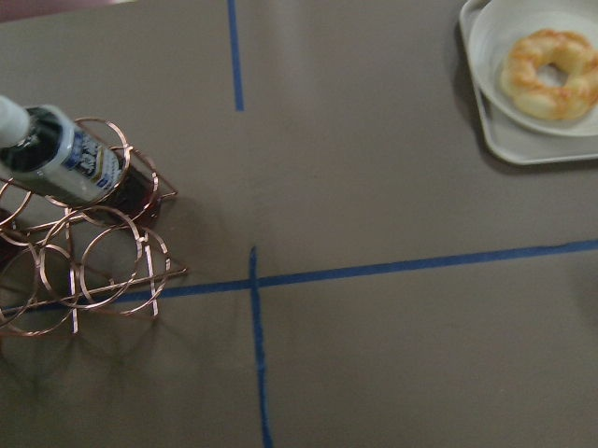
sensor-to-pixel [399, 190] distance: 441 millimetres
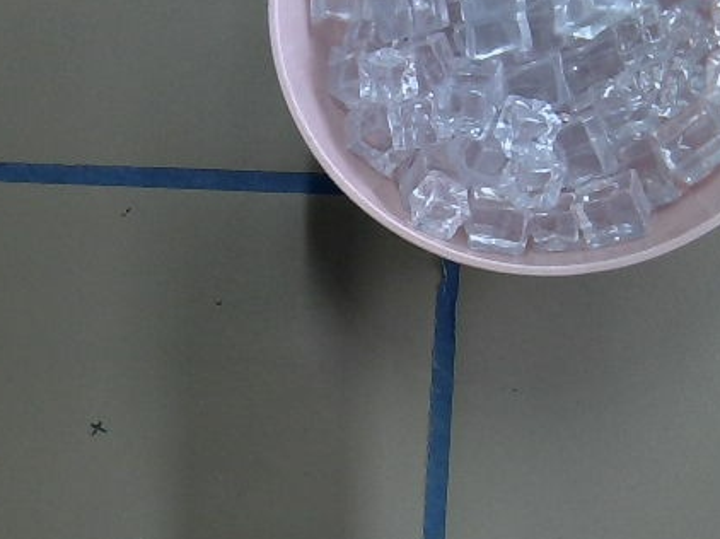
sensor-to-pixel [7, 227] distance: 400 millimetres
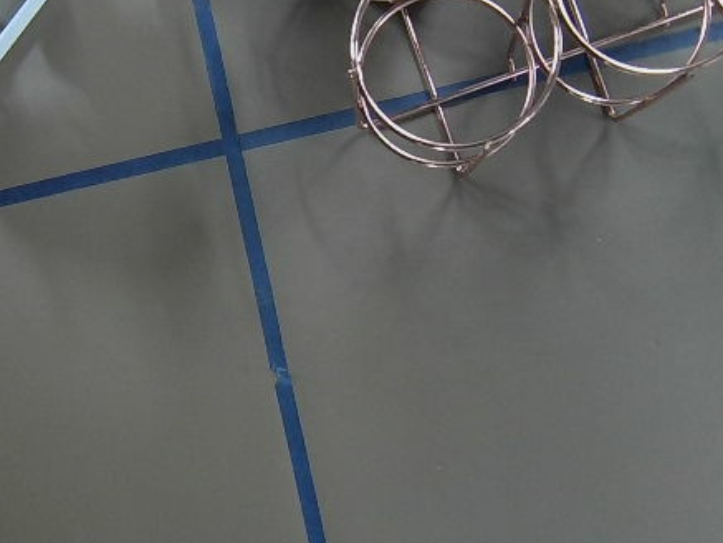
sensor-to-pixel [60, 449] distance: 442 millimetres
